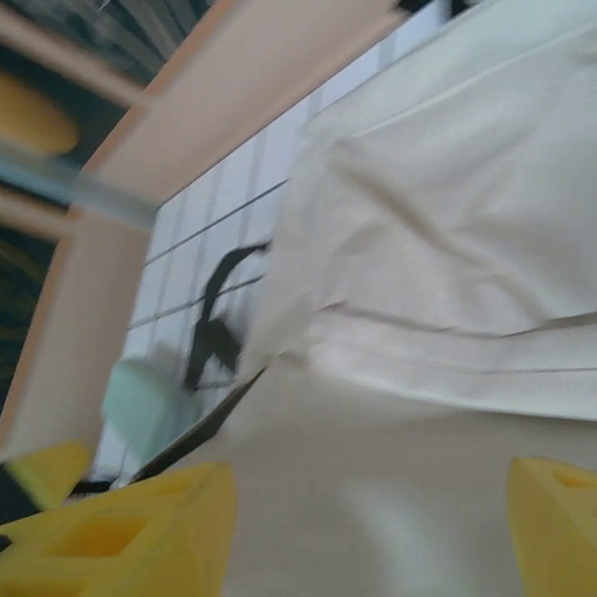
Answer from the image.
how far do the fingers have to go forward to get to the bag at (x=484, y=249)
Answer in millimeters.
170
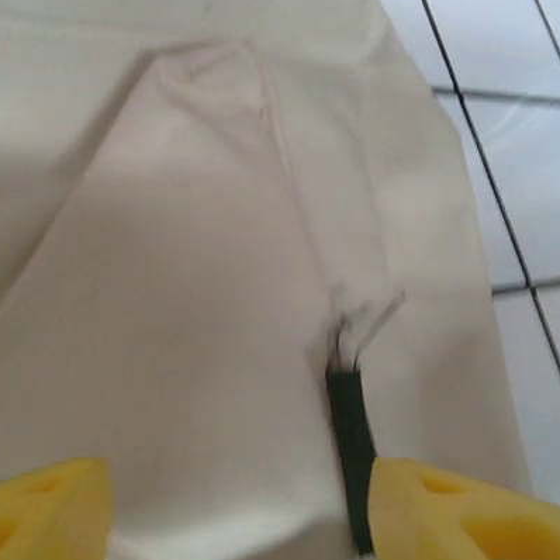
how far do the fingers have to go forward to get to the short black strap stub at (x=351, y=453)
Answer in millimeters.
50
